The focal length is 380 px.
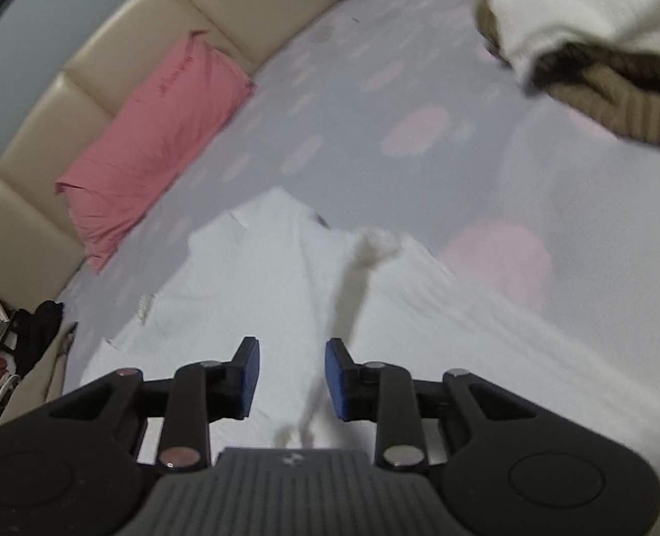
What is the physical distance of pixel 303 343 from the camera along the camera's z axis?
242mm

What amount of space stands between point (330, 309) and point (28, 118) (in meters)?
1.350

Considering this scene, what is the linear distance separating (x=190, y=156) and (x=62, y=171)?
0.576m

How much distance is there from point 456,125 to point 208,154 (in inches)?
26.38

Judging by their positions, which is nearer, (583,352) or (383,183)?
(583,352)

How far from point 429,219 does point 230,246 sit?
233mm

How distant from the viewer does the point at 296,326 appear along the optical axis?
25.8cm

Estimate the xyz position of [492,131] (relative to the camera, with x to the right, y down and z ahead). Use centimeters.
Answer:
(12.0, -9.7, 24.6)

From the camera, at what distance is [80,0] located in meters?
0.842

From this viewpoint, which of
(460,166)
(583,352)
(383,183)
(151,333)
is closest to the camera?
(583,352)

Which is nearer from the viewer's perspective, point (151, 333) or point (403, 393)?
point (403, 393)

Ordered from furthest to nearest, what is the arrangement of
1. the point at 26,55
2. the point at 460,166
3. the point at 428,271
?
the point at 26,55 > the point at 460,166 > the point at 428,271

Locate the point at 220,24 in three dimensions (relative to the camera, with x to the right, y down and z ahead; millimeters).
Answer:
(-341, -796, 1017)

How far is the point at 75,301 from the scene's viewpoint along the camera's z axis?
35.78 inches

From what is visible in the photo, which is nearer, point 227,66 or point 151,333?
point 151,333

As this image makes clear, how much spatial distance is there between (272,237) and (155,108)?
0.832m

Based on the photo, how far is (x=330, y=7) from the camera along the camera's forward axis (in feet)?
3.641

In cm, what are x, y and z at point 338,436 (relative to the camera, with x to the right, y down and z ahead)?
(0.5, 8.6, 18.1)

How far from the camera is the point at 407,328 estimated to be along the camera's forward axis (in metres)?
0.198

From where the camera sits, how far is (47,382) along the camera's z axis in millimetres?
569

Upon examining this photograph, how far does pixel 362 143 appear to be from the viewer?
36.0 centimetres

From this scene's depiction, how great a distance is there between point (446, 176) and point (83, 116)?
124.4 centimetres

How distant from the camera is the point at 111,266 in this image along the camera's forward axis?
0.829m
